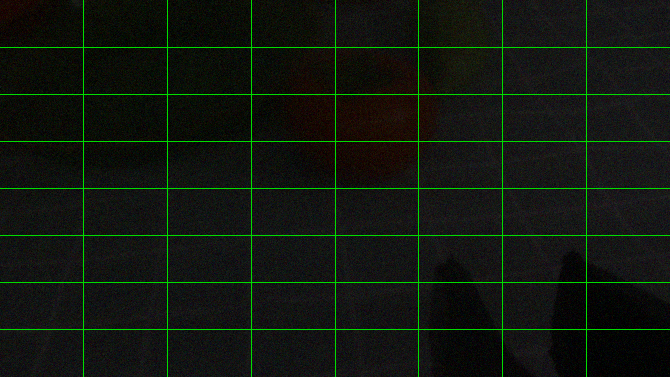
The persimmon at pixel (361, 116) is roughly 84 mm across.
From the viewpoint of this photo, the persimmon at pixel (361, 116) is 273 mm away.
